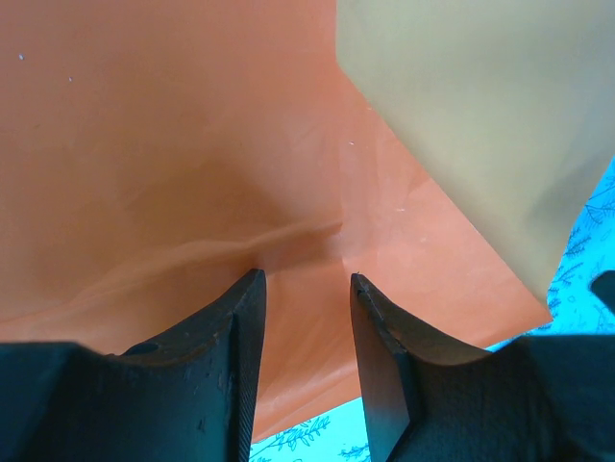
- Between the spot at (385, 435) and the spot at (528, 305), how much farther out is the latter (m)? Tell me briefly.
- 0.162 m farther.
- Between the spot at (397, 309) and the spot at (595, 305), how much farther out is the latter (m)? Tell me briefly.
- 0.187 m farther.
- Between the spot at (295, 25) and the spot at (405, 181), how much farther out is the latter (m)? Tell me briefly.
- 0.037 m farther.
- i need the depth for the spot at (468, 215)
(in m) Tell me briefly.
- Estimated at 0.207 m.
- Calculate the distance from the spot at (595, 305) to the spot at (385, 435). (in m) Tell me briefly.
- approx 0.293 m
